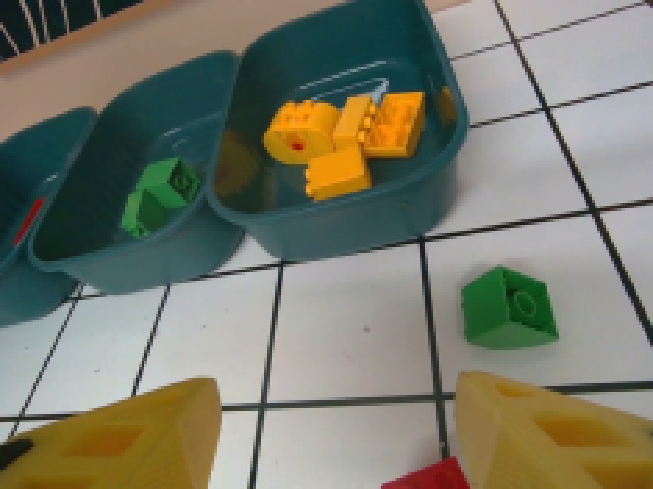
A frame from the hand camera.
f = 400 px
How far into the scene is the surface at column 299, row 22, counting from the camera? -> Judging by eye, the surface at column 299, row 22 is 36.3 centimetres from the camera.
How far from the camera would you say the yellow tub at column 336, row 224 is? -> In this image, the depth of the yellow tub at column 336, row 224 is roughly 23.4 centimetres.
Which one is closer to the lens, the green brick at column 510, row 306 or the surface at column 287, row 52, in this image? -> When the green brick at column 510, row 306 and the surface at column 287, row 52 are compared by distance to the camera, the closer is the green brick at column 510, row 306.
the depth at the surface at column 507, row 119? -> The surface at column 507, row 119 is at a depth of 29.8 centimetres.
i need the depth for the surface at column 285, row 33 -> Seen from the camera, the surface at column 285, row 33 lies at a depth of 36.7 centimetres.
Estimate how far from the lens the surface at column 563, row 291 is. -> The depth of the surface at column 563, row 291 is 21.1 centimetres.
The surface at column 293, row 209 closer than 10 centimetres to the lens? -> No
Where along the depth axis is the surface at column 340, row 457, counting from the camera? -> Measured from the camera, the surface at column 340, row 457 is 20.1 centimetres away.
